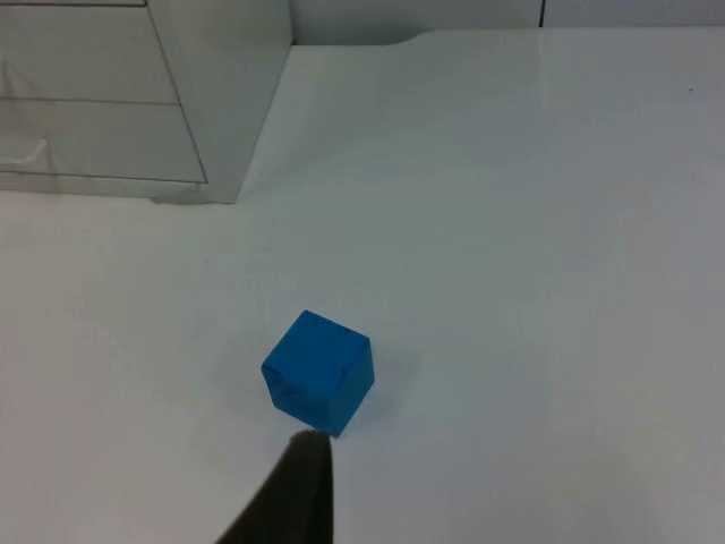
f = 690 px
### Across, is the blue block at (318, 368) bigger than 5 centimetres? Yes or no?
Yes

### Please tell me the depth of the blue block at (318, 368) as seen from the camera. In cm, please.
41.2

